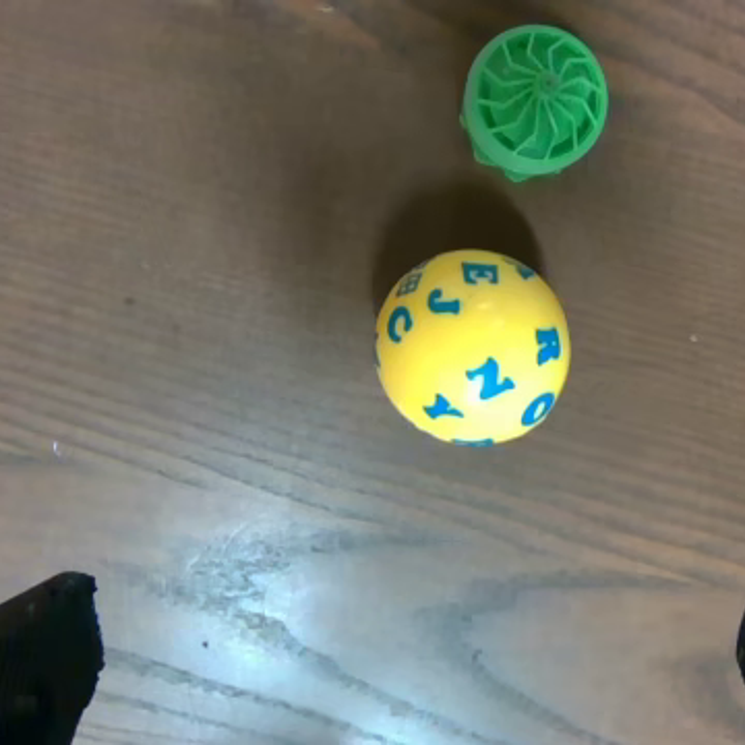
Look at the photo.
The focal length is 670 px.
### Where would you grab the small round green plastic toy at 537,85, its left or right side, to pull it out toward the nearest side edge of the image?
1. left
2. right
2. right

### In the camera's view, shifting the gripper which way, left or right, would narrow the sideways gap to the small round green plastic toy at 537,85?
1. left
2. right
2. right

